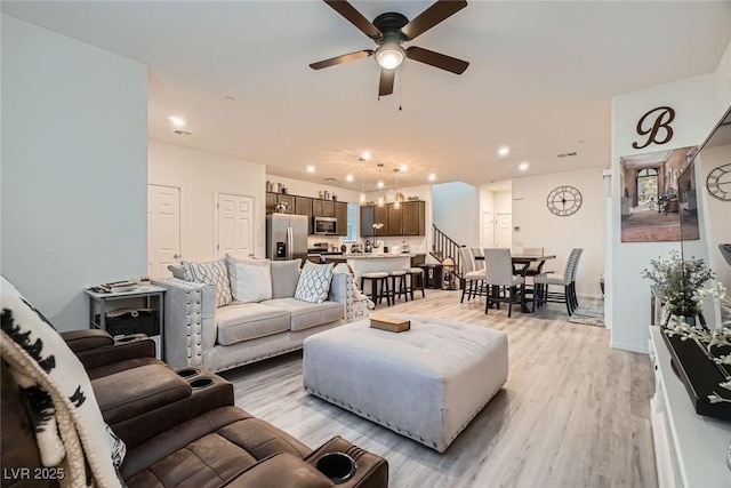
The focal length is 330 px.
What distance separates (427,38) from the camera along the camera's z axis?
8.23 ft

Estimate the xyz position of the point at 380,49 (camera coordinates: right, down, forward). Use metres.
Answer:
(0.10, -1.32, 2.23)

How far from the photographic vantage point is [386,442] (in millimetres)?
1903

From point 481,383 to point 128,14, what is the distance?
3417 mm

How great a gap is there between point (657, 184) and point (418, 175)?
14.8 feet

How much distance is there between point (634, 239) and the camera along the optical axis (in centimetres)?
341

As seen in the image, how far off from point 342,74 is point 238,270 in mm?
2199

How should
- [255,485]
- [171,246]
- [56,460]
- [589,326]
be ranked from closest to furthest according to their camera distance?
[56,460]
[255,485]
[589,326]
[171,246]

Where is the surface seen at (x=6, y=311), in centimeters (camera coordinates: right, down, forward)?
(-52, 10, 47)

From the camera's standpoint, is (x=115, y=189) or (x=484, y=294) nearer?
(x=115, y=189)

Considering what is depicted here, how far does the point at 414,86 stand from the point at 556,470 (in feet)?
10.4

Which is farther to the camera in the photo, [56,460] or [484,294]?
[484,294]

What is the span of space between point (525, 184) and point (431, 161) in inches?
108

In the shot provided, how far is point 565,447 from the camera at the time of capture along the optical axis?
6.07 feet

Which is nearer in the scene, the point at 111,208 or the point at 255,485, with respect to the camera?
the point at 255,485

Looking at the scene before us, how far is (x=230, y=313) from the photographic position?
290cm

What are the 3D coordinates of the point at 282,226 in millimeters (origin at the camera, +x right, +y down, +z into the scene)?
(-1681, -348, 6668)

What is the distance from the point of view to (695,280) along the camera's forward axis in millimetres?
1860

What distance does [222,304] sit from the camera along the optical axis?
3.27 meters

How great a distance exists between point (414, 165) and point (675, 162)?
3873 mm

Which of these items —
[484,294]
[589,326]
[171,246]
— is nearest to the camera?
[589,326]

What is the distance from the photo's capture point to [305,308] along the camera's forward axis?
10.8ft

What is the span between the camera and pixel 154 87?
331cm
